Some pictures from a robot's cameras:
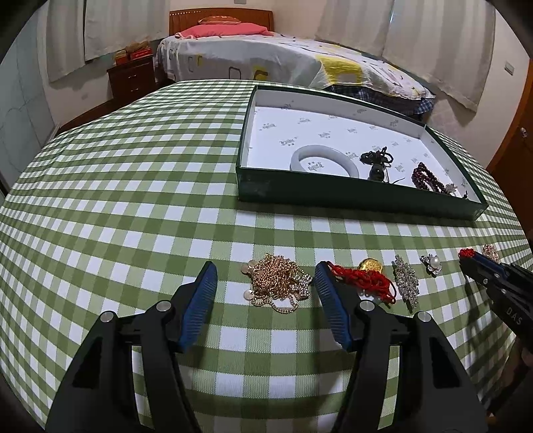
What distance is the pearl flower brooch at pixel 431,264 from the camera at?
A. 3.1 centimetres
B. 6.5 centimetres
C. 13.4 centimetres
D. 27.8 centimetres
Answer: C
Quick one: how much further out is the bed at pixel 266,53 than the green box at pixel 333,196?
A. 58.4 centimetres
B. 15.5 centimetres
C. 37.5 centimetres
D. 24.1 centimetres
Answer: C
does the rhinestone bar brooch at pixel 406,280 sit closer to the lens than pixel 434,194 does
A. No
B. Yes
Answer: B
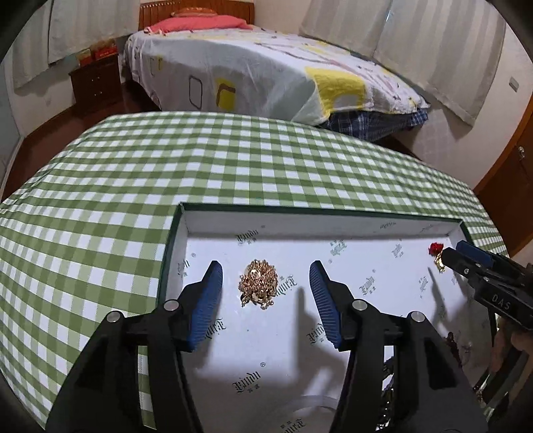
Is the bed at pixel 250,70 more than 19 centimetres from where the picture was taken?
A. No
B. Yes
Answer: B
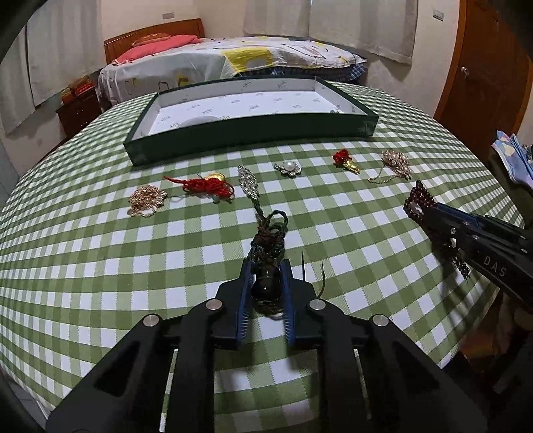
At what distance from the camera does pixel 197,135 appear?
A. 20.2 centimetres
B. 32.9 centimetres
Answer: A
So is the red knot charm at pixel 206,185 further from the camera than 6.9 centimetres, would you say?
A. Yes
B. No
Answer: A
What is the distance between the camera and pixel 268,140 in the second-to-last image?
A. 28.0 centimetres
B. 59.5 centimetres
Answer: A
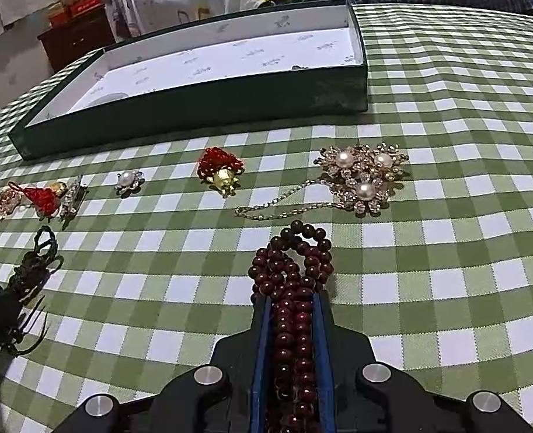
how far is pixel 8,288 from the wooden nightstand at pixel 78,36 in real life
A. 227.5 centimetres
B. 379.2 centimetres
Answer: A
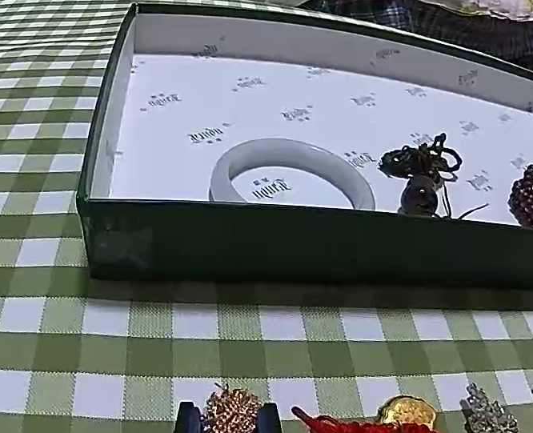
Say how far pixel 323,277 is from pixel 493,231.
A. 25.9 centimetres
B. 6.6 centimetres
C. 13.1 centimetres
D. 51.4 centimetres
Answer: B
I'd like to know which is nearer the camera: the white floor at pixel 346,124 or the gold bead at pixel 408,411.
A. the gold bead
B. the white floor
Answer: A
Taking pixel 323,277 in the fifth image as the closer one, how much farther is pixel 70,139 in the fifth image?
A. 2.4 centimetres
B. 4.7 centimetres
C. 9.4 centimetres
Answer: B
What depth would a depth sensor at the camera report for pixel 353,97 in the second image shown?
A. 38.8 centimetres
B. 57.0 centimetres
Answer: A
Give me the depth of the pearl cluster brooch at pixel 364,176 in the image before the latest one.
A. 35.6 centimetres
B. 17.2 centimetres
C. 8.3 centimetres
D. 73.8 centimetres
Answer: B
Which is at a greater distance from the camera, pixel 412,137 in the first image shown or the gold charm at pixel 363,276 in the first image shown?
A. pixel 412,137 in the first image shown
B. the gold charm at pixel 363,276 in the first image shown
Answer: A
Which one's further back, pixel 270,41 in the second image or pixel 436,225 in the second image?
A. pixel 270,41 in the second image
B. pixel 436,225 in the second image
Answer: A
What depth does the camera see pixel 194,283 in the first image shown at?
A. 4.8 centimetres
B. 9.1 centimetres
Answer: B
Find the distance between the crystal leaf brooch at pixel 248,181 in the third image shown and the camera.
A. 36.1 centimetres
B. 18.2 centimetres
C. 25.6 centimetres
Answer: B
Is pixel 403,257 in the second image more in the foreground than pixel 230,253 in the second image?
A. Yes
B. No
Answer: B
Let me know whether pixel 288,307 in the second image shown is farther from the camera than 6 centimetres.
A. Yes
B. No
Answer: A
